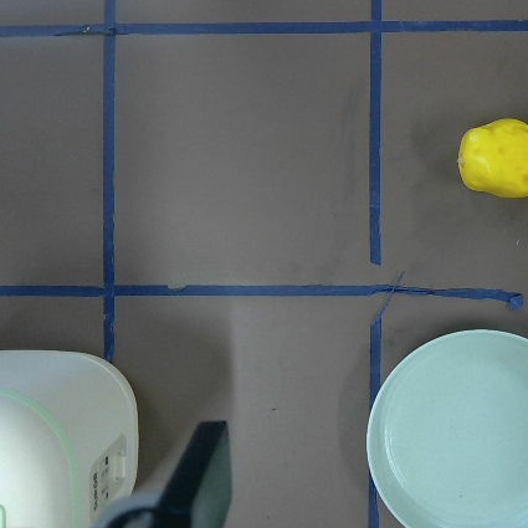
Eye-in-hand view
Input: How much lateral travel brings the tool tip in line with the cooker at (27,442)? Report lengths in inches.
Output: Left: 8.3 inches.
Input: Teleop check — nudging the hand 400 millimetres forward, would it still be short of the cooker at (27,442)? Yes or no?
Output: No.
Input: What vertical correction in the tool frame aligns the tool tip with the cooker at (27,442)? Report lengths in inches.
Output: Down: 3.7 inches.
